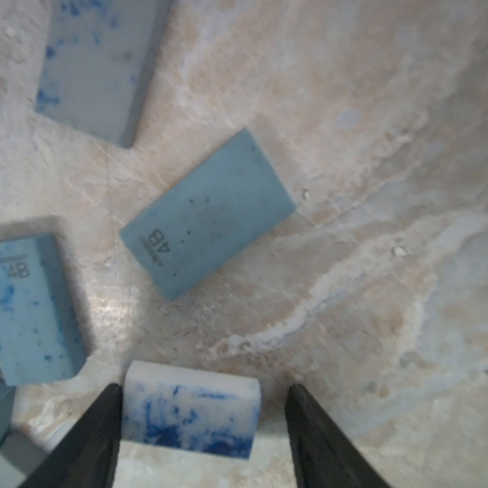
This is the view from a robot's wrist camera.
the white eraser located at <187, 409> span	4 centimeters
